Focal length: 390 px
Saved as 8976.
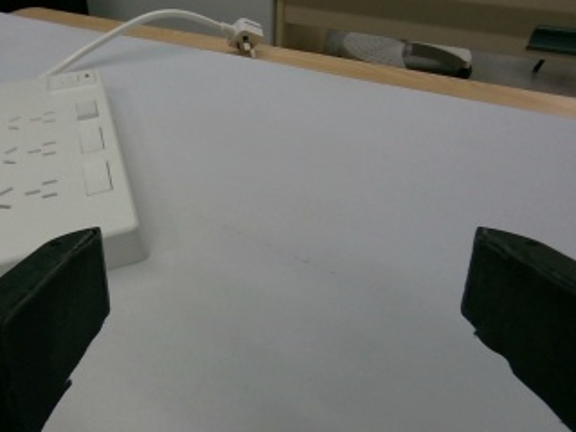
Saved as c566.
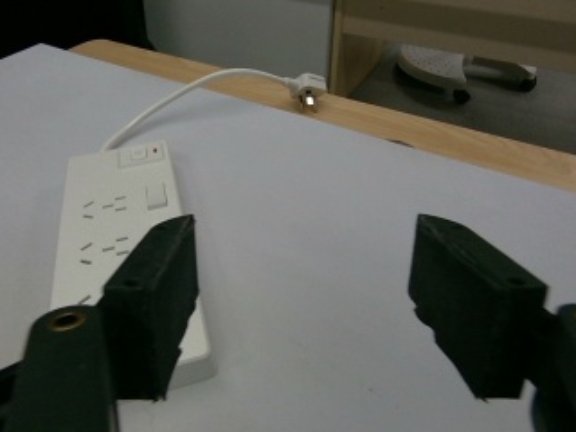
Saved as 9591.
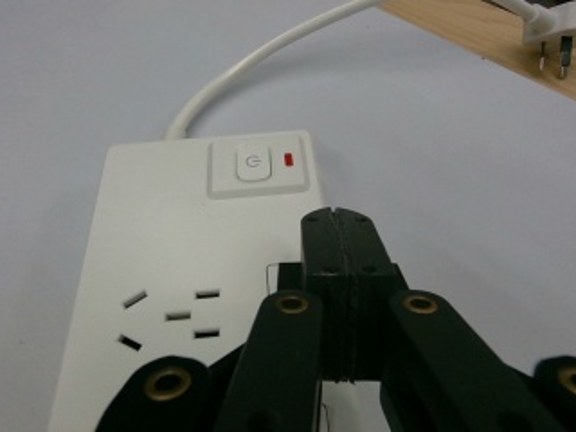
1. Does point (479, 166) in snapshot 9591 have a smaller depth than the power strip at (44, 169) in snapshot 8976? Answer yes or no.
yes
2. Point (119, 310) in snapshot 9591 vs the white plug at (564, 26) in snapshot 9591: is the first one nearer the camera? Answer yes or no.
yes
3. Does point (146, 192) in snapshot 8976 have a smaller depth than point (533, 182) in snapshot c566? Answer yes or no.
yes
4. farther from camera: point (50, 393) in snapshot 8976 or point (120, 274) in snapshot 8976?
point (120, 274) in snapshot 8976
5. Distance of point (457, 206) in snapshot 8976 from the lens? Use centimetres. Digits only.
24.8
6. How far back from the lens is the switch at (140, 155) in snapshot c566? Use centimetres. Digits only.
32.2
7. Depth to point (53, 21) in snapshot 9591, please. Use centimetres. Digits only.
25.6
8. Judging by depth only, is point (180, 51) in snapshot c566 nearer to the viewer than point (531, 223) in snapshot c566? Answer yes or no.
no
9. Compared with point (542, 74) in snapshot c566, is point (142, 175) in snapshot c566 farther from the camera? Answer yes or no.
no
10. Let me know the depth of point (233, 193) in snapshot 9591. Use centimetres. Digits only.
14.6
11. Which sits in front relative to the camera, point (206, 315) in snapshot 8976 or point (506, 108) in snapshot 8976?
point (206, 315) in snapshot 8976
